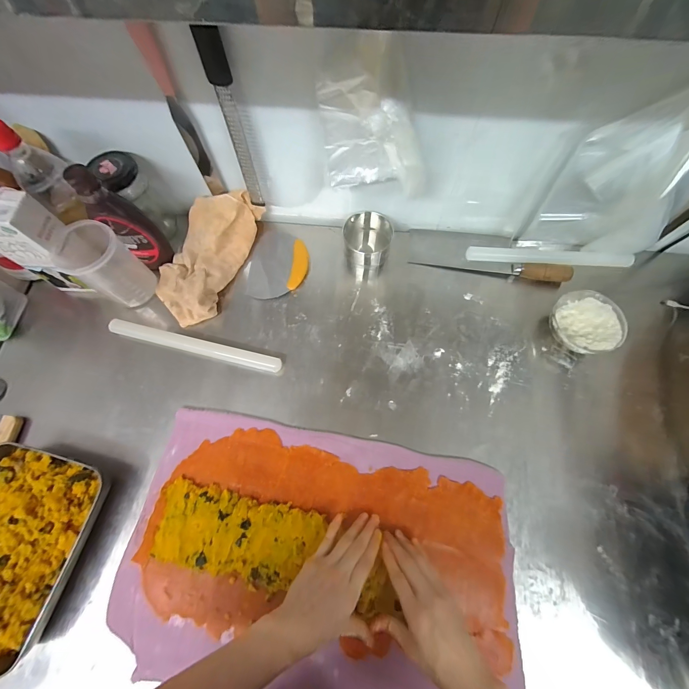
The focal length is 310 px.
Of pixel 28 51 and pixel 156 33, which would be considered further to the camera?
pixel 28 51

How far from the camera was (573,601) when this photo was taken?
1.437 ft

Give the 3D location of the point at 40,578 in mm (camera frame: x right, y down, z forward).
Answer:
(-439, 338, 453)

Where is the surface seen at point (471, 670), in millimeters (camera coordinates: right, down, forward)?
(134, 344, 331)

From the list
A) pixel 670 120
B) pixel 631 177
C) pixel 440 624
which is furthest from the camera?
pixel 631 177

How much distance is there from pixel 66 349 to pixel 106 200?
0.354 meters

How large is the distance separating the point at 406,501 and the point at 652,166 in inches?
23.33

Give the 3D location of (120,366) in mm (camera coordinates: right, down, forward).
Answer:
(-410, 40, 575)

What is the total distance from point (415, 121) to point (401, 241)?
0.234 meters

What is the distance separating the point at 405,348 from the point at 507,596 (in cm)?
38.6

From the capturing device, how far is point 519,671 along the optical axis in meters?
0.409

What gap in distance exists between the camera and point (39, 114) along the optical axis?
22.24 inches

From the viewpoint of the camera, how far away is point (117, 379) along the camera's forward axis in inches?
22.27

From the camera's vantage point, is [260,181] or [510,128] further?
[260,181]

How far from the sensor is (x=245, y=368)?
0.570m

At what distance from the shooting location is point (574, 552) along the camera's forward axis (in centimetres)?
45.9

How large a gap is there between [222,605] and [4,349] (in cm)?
60.0

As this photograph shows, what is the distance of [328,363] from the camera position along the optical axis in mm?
571

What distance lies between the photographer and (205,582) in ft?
1.486

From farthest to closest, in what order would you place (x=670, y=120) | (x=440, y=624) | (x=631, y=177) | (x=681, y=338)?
(x=681, y=338) → (x=631, y=177) → (x=670, y=120) → (x=440, y=624)

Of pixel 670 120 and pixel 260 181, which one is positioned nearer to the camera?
pixel 670 120

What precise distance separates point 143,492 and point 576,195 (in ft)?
2.920

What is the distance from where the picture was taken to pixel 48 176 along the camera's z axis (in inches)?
20.37
